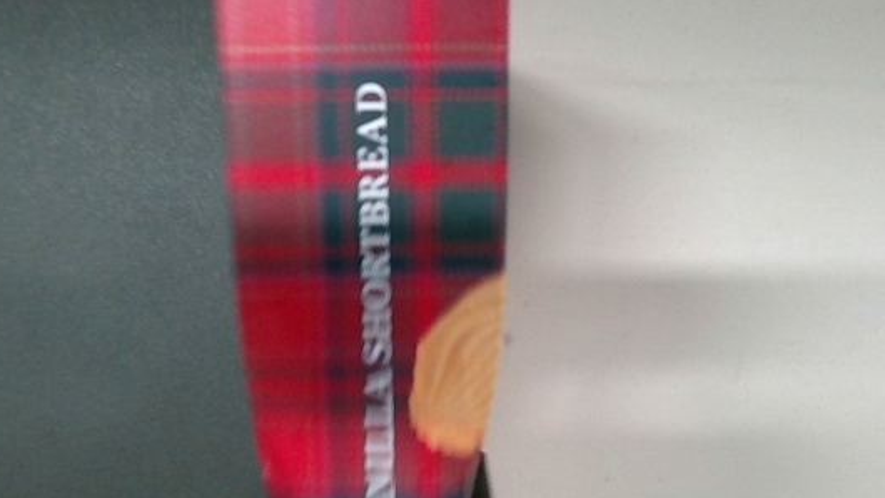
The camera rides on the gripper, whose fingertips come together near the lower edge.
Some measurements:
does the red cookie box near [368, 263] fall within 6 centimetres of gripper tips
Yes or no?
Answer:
No.
